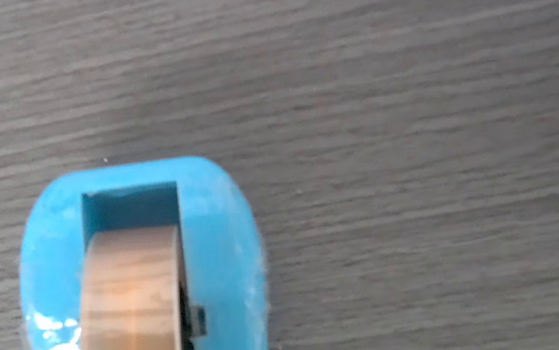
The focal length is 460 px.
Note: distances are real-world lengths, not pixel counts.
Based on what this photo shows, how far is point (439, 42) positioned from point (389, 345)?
0.084m

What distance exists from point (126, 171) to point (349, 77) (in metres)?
0.079

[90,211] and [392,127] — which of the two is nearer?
[90,211]

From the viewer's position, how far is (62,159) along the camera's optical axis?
0.137 m

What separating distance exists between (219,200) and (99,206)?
0.089 ft

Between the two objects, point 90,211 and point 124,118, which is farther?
point 124,118

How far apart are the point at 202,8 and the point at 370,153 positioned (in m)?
0.065

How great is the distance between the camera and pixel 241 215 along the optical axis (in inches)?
3.94

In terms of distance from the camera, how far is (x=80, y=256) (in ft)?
0.294

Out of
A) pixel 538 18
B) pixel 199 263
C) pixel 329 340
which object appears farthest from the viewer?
pixel 538 18

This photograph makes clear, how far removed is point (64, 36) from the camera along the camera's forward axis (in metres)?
0.144

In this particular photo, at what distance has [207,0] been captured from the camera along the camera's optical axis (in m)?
0.152

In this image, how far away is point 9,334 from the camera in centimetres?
12.4

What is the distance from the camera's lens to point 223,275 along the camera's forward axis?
0.096 metres

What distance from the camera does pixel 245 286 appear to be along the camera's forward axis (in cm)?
9.7

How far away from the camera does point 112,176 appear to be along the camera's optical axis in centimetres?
9.9

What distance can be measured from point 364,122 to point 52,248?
0.098 metres

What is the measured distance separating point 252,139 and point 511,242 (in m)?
0.079

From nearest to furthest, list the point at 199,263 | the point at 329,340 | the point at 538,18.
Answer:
the point at 199,263 < the point at 329,340 < the point at 538,18

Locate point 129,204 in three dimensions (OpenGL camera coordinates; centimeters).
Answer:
(-3.3, -0.6, -9.9)

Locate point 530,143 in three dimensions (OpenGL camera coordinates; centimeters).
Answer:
(6.8, 0.6, -15.7)

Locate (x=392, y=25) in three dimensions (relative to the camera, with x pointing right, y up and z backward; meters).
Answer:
(0.031, 0.039, -0.158)
